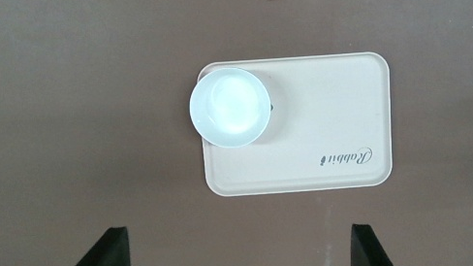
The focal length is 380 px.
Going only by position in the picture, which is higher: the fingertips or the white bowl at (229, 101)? the white bowl at (229, 101)
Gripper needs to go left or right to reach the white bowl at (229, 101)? left
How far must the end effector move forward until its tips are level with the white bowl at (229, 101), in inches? 16.7
